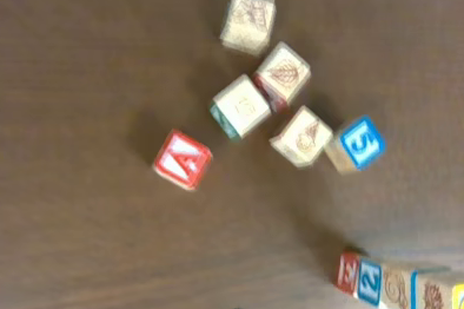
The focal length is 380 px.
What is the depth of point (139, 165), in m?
0.28
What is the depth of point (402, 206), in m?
0.32
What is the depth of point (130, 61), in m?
0.27
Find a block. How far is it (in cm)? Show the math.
Pixel: (238, 110)
Edge pixels: (225, 90), (254, 127)
Size in pixels = √((254 - 225)² + (127 - 90)²) = 47 px
Real size ≈ 3.2 cm
Depth = focal length · real size / size in pixels = 380 · 3.2 / 47 = 25.9 cm
